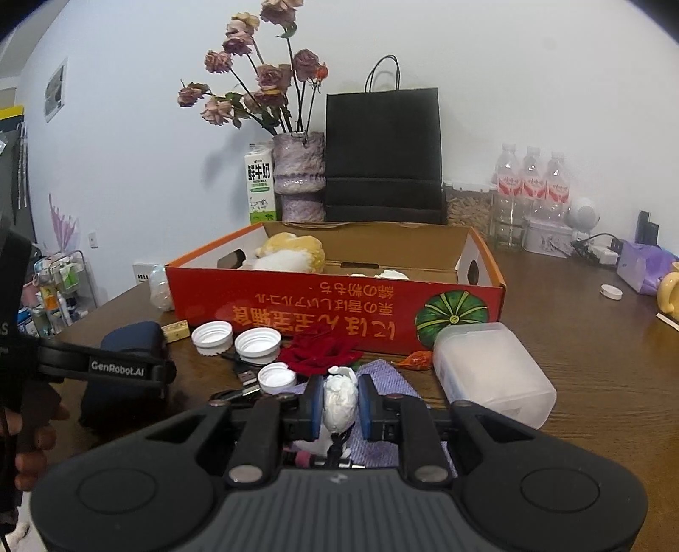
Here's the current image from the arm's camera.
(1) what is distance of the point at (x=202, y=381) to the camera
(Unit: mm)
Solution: About 248 millimetres from the camera.
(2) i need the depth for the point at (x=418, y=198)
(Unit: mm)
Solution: The point at (x=418, y=198) sits about 621 millimetres away.
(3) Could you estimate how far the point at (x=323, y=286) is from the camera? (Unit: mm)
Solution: About 259 millimetres from the camera.
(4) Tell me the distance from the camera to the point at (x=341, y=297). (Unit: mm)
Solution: The camera is 259 millimetres from the point at (x=341, y=297).
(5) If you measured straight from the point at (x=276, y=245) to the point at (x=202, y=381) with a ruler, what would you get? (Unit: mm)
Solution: Around 241 millimetres.
